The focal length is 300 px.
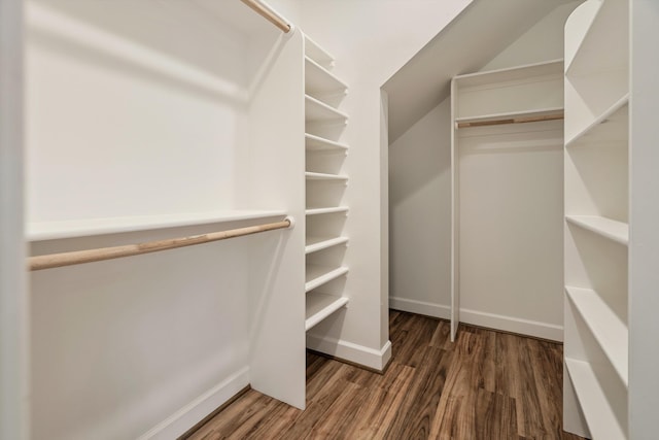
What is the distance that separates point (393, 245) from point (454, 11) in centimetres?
191

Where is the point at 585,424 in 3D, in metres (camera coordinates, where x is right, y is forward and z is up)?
(1.18, 1.39, -0.94)

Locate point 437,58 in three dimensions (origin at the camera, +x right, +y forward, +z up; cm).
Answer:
(71, 200, 107)

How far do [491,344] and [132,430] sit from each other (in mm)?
2274

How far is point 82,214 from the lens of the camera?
3.33ft

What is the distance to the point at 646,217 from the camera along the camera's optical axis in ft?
2.43

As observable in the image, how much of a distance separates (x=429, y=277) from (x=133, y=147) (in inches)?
97.9

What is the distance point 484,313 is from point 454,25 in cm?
217

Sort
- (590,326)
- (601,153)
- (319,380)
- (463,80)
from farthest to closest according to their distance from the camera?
(463,80)
(319,380)
(601,153)
(590,326)

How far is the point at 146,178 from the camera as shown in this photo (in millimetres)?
1208

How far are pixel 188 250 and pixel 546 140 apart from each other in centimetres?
257

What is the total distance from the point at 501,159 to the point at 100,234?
104 inches

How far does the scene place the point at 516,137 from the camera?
7.77ft

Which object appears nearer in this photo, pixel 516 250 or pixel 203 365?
pixel 203 365

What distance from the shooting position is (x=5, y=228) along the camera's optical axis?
28cm

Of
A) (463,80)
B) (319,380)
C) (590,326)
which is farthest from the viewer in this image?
(463,80)

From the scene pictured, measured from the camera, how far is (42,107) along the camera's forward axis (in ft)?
3.02

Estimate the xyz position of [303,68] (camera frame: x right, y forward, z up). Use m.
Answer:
(-0.13, 1.49, 0.75)

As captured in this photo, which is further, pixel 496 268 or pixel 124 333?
pixel 496 268

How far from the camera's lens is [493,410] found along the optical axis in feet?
5.14

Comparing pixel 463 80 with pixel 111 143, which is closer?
pixel 111 143

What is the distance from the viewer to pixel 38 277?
92 centimetres

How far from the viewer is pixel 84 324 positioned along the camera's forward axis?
103 centimetres
